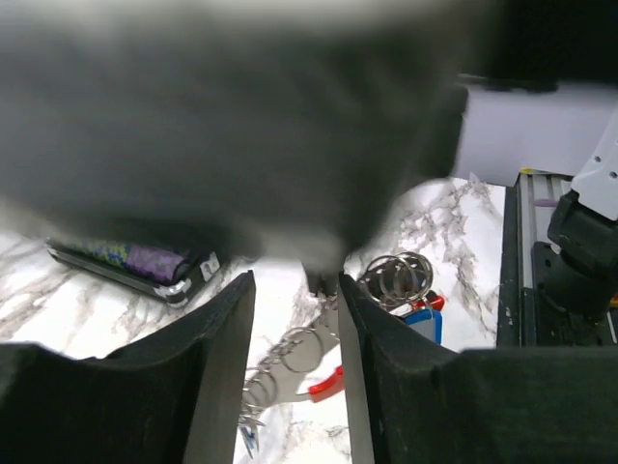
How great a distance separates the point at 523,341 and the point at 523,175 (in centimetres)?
36.8

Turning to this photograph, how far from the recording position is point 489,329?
15.93 inches

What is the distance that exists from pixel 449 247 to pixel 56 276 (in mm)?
506

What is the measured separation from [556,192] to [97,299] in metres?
0.69

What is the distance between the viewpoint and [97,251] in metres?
0.45

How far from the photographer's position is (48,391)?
3.8 centimetres

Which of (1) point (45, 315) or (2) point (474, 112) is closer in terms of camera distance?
(1) point (45, 315)

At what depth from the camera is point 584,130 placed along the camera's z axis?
590 mm

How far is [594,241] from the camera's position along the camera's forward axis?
34.2 centimetres

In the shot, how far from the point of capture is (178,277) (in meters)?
0.41

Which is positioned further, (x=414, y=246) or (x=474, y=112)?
(x=474, y=112)

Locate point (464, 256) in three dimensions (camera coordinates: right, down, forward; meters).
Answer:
(0.201, 0.026, 0.496)

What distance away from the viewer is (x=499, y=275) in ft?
1.54

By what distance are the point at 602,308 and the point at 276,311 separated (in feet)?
1.14

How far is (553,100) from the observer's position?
1.903 feet

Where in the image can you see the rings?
(299,348)

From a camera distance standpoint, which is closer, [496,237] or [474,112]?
[496,237]

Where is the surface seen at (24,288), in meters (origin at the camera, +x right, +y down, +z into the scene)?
(-0.347, 0.063, 0.452)
